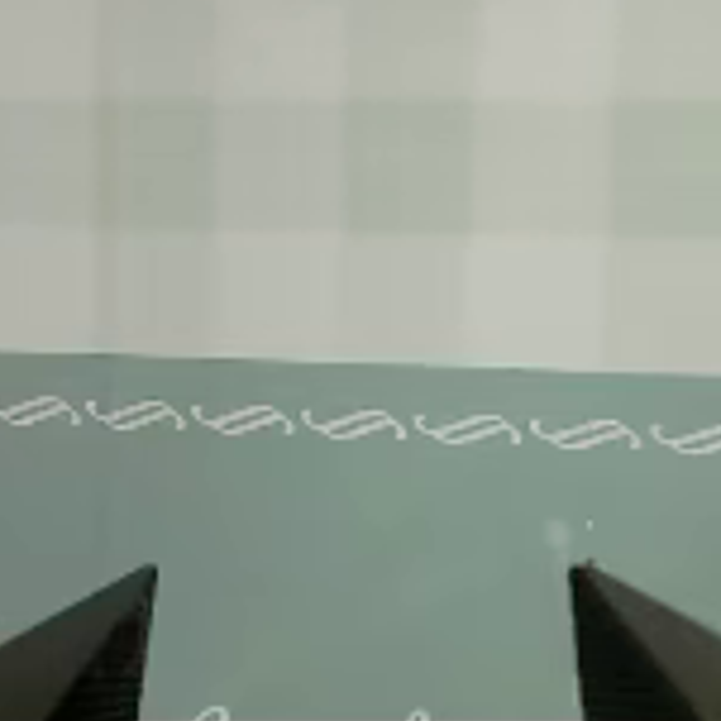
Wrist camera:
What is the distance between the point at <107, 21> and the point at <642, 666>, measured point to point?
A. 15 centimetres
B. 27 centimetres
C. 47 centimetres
B
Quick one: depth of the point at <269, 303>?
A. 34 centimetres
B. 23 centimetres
A
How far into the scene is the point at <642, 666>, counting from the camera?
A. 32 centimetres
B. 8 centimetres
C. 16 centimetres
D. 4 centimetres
C
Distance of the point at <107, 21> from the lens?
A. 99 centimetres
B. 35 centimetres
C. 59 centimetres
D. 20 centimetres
B
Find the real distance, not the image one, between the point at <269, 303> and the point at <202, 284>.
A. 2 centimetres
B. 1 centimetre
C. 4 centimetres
A
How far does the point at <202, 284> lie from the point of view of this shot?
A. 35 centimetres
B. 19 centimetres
A
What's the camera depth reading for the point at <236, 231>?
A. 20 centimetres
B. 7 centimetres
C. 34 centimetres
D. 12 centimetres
C
